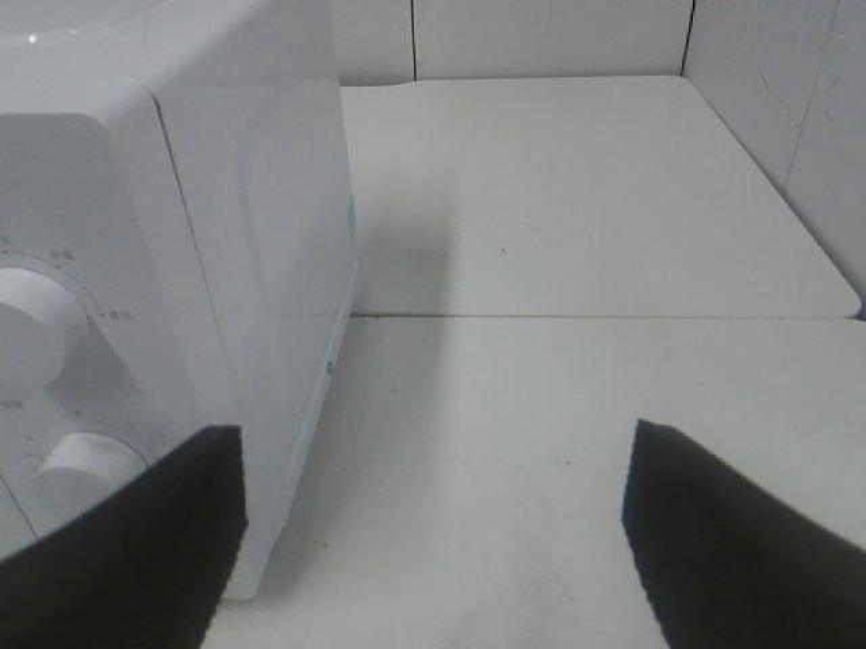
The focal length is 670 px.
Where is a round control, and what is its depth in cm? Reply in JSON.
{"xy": [43, 321], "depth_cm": 21.6}
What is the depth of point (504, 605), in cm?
33.8
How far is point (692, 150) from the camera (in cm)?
81.3
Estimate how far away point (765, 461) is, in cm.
41.2
